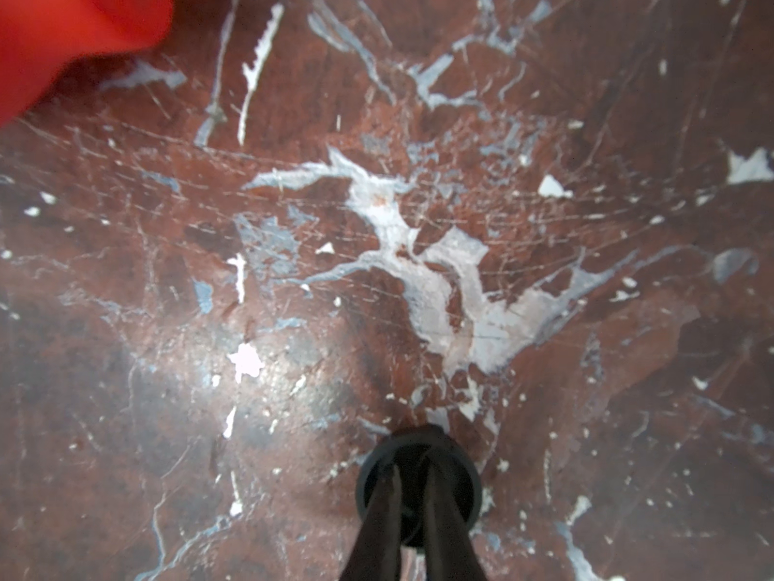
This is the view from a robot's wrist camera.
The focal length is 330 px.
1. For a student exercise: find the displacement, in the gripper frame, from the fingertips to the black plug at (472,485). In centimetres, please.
right by 1.7cm, then down by 0.0cm, then back by 0.1cm
